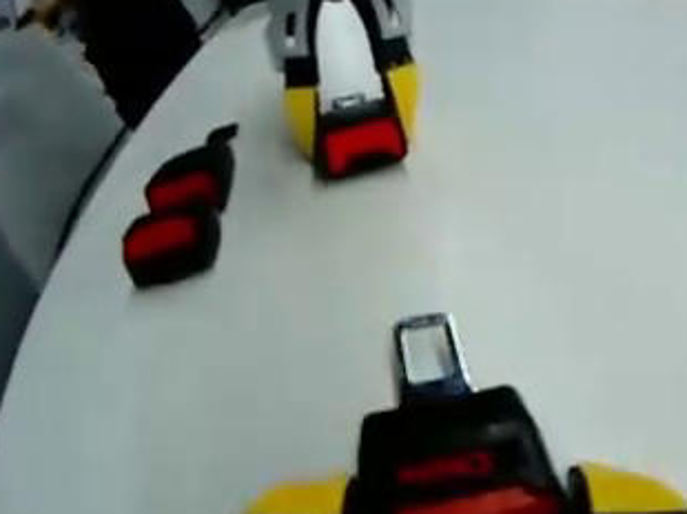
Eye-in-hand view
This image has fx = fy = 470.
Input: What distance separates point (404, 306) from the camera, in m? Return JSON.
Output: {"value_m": 0.185}
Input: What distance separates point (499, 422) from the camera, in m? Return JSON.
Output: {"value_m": 0.108}
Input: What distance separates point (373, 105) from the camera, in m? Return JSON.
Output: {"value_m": 0.283}
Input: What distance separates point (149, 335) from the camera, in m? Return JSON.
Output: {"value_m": 0.212}
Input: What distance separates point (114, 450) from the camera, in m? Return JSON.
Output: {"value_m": 0.163}
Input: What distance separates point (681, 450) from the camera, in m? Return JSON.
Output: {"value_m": 0.105}
